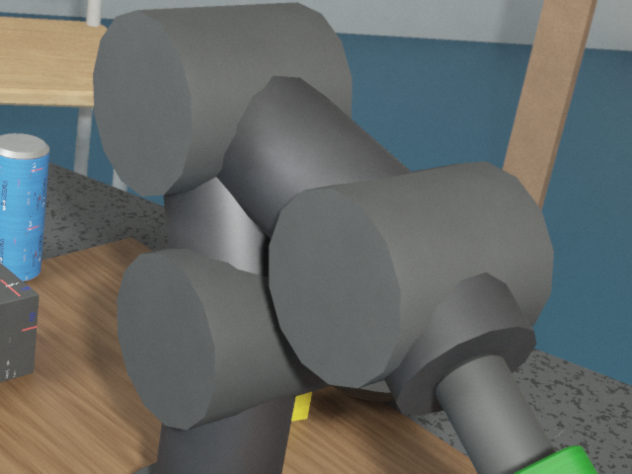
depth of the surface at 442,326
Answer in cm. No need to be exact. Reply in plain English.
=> Its depth is about 62 cm.
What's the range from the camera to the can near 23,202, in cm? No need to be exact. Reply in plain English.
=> That's 110 cm.
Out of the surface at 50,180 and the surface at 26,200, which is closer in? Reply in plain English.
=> The surface at 26,200 is closest.
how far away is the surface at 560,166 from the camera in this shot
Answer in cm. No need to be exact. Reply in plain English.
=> About 352 cm.
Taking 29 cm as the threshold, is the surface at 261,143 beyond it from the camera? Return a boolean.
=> true
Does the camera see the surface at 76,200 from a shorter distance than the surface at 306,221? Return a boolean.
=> false
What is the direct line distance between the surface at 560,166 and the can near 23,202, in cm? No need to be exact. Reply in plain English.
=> The distance is about 261 cm.
